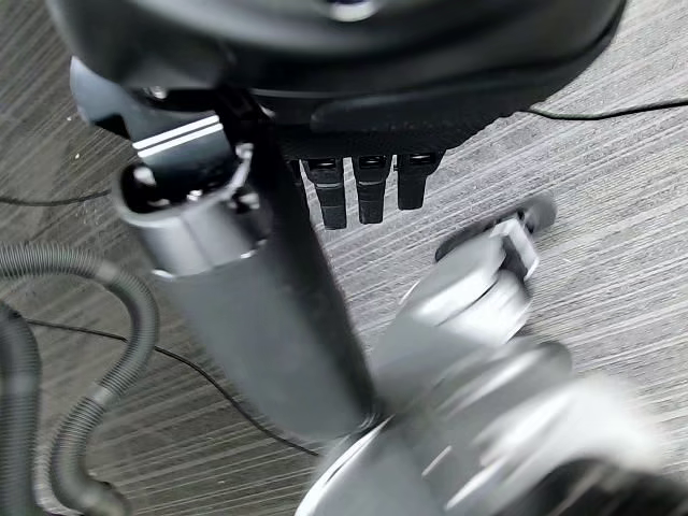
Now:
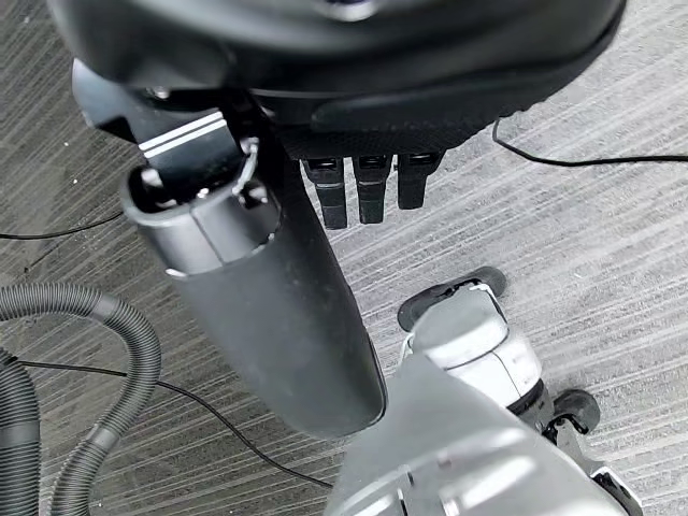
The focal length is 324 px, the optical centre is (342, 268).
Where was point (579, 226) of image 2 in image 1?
[569, 211]
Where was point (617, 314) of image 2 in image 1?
[602, 297]
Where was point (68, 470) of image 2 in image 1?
[65, 422]
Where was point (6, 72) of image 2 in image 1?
[11, 46]
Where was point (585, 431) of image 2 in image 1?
hidden
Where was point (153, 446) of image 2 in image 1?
[147, 417]
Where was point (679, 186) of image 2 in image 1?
[667, 175]
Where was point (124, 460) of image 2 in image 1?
[118, 430]
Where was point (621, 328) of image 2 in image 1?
[606, 311]
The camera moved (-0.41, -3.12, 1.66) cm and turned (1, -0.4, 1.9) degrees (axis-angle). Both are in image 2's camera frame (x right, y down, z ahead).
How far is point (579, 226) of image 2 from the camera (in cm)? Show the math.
In image 1: (569, 211)
Lens distortion: small
Corrected for the turn = (569, 211) rotated by (-1, 0.4, -1.9) degrees = (570, 209)
Parallax in y = 209 - 226 = -17 px
Pixels from centre = 209 - 268 = -59 px
Depth = (focal length · move down - pixels from centre · move ahead) / parallax = (324 · (-3.12) - (-59) · 1.66) / (-17) = (-1010.88 - (-97.94)) / (-17) = -912.94 / (-17) = 53.7 cm
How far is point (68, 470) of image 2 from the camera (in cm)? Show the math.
In image 1: (65, 422)
Lens distortion: small
Corrected for the turn = (65, 422) rotated by (-1, 0.4, -1.9) degrees = (72, 437)
Parallax in y = 437 - 470 = -33 px
Pixels from centre = 437 - 268 = 169 px
Depth = (focal length · move down - pixels from centre · move ahead) / parallax = (324 · (-3.12) - 169 · 1.66) / (-33) = (-1010.88 - 280.54) / (-33) = -1291.42 / (-33) = 39.1 cm
